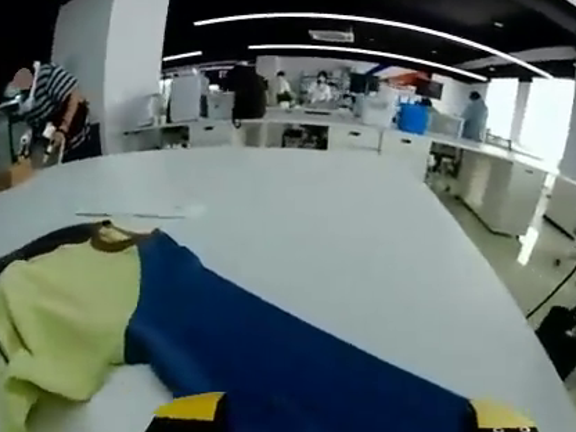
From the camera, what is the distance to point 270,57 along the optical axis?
5697mm

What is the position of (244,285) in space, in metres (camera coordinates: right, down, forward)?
(-0.045, 0.070, 0.291)

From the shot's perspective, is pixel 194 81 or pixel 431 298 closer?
pixel 431 298

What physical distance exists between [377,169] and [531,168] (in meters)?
2.256

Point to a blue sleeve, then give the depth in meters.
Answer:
[301,382], 0.164 meters

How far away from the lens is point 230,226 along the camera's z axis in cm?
42.2

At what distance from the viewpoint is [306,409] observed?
14.6 cm

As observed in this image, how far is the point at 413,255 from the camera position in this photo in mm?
333

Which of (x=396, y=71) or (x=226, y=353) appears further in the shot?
(x=396, y=71)

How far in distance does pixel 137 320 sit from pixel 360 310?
19.6cm

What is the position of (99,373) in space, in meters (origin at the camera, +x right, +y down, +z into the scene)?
(-0.146, 0.104, 0.161)

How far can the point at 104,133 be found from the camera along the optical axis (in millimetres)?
2450

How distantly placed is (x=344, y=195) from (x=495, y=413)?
48.3 cm

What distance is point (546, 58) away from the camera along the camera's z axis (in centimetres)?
277.8

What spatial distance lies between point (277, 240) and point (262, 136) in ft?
9.496

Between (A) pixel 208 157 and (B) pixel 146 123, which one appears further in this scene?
(B) pixel 146 123

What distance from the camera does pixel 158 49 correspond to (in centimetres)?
291.7

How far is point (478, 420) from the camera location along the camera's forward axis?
62 mm
